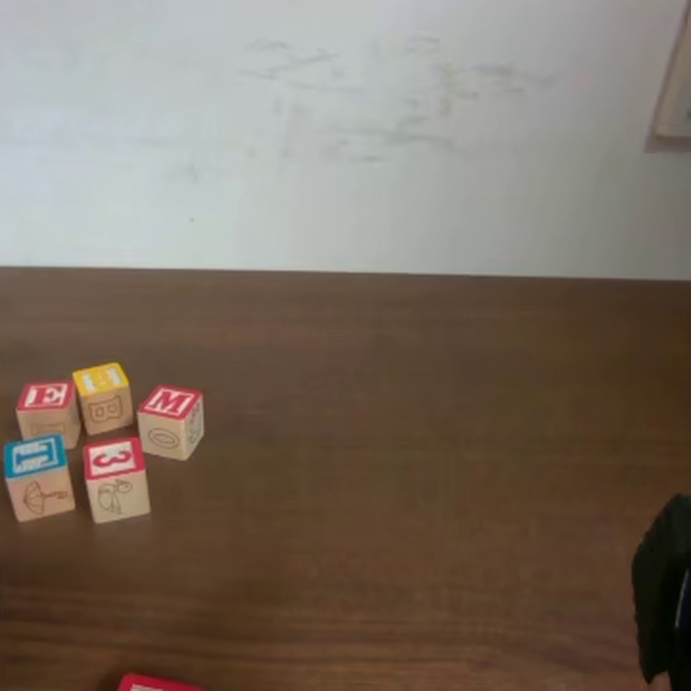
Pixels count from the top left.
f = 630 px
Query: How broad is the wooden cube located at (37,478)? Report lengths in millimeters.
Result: 31 mm
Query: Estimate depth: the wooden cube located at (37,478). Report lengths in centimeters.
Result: 32.2 cm
